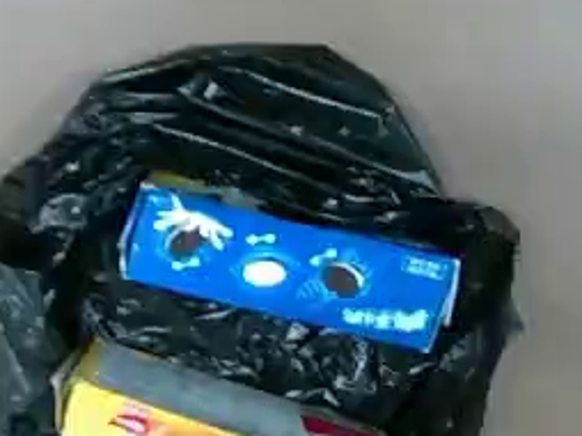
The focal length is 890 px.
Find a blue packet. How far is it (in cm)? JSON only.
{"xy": [195, 244], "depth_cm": 46.9}
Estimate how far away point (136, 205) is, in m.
0.468
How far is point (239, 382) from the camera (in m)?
0.559
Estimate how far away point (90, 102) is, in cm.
47.7
